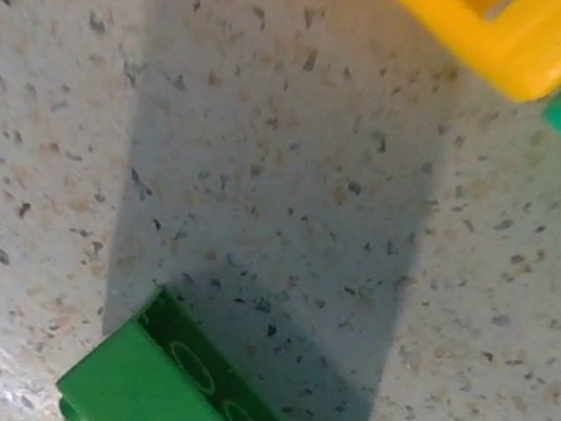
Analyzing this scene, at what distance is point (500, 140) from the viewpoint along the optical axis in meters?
0.141

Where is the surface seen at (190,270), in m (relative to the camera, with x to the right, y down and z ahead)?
(-0.020, 0.013, 0.143)

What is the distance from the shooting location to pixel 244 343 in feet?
0.472

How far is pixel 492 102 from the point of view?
141 mm

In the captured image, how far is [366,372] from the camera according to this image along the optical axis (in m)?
0.145

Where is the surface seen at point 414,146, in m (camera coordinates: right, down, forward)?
(0.028, -0.013, 0.141)

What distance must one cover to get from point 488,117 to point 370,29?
3.0 centimetres

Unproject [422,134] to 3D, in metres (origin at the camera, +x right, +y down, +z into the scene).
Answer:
(0.029, -0.015, 0.141)

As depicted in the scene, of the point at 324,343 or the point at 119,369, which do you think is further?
the point at 324,343

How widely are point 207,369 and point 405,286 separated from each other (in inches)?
1.80

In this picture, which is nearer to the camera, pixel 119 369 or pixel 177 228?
pixel 119 369

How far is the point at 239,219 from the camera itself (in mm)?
142

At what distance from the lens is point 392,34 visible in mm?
140

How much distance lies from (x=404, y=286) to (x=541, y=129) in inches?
1.68

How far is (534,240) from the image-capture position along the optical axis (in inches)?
5.63

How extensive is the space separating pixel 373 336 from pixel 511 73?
0.205ft

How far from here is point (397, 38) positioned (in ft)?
0.458

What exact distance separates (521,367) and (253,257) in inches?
2.47

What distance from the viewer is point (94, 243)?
0.142 metres

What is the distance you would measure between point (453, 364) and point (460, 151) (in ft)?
0.149
